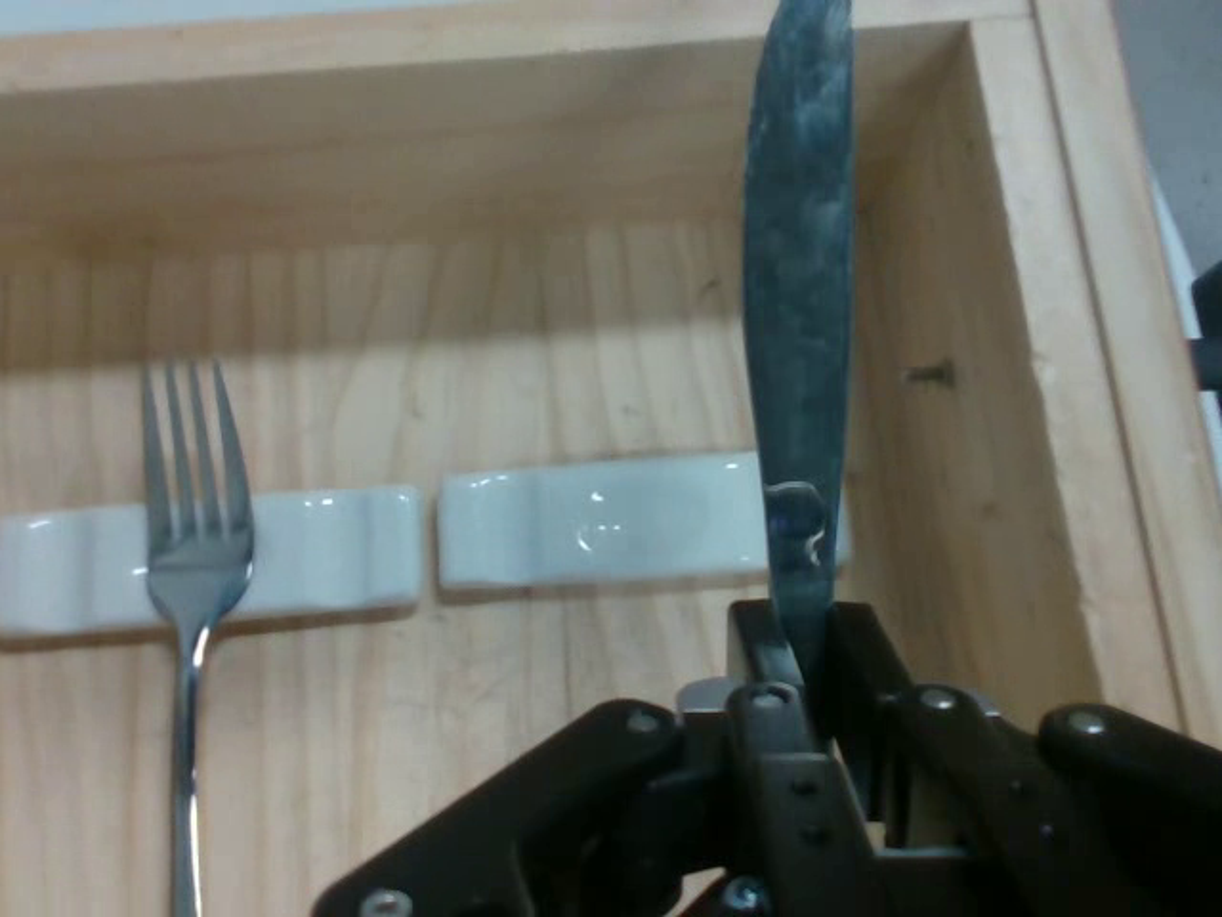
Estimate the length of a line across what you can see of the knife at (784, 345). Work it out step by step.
True size ≈ 1.5 cm
Endpoints: (745, 345), (850, 345)
Apparent size = 850 - 745 = 105 px
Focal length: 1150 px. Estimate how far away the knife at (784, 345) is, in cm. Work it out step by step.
Distance = focal length · true size / apparent size = 1150 · 1.5 / 105 = 16.4 cm
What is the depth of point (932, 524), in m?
0.314
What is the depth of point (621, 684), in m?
0.315
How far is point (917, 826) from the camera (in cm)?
12.9
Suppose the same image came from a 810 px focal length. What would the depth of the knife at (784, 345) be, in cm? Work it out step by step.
Distance = focal length · true size / apparent size = 810 · 1.5 / 105 = 11.6 cm
